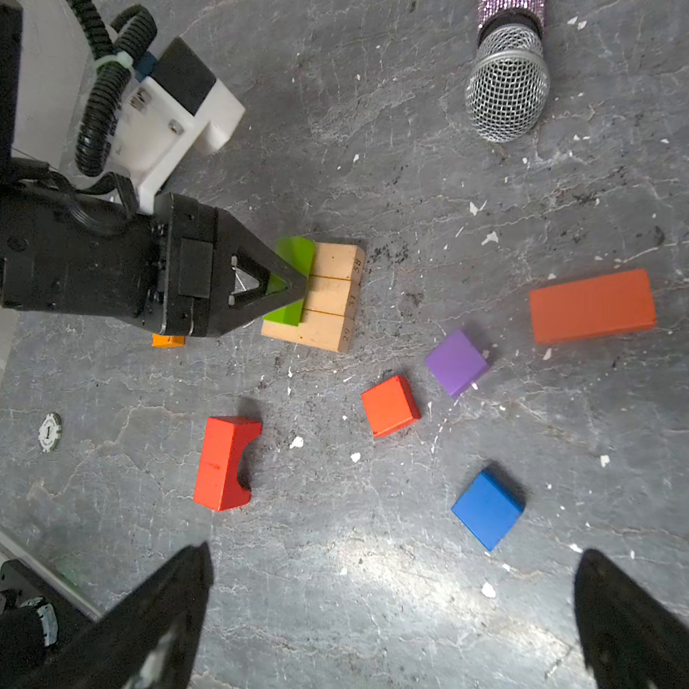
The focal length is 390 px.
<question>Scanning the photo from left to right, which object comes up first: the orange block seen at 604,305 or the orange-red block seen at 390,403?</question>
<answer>the orange-red block</answer>
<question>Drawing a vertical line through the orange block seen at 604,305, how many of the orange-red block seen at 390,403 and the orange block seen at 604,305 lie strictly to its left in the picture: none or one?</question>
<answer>one</answer>
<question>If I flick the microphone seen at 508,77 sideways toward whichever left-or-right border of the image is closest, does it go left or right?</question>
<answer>right</answer>
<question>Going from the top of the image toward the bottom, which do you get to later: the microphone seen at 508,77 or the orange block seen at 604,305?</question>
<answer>the orange block</answer>
